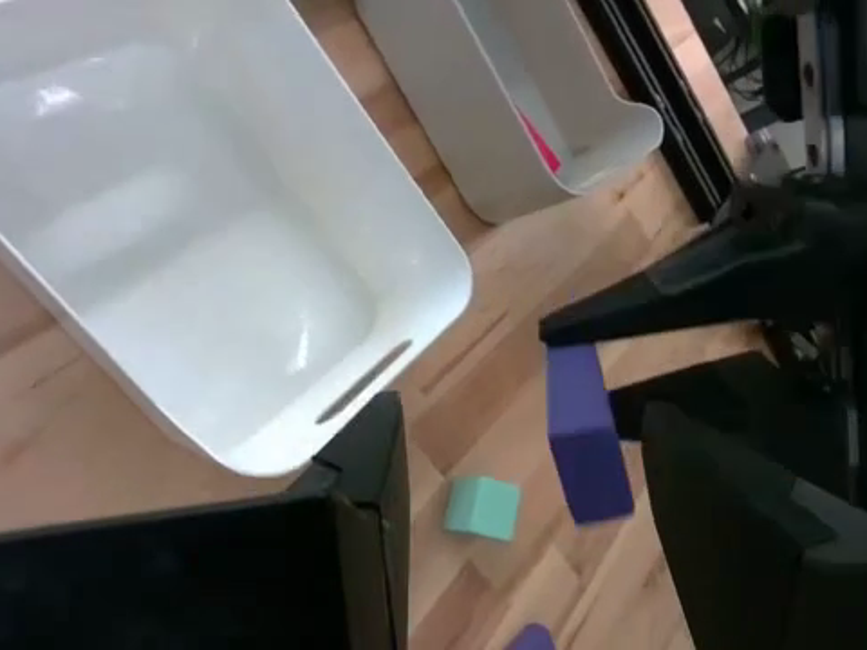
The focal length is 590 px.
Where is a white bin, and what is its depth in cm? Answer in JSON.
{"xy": [174, 172], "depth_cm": 27.8}
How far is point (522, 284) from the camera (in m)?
0.41
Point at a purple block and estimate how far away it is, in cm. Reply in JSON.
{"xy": [582, 432], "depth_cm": 16.8}
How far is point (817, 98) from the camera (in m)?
0.18
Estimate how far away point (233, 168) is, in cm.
29.7
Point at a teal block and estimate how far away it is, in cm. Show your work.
Pixel: (483, 511)
Endpoints: (450, 500), (517, 513)
Size in pixels = √((517 - 450)² + (513 - 500)²) = 68 px
Actual size ≈ 3.9 cm
Distance from the camera = focal length · actual size / size in pixels = 590 · 3.9 / 68 = 33.8 cm
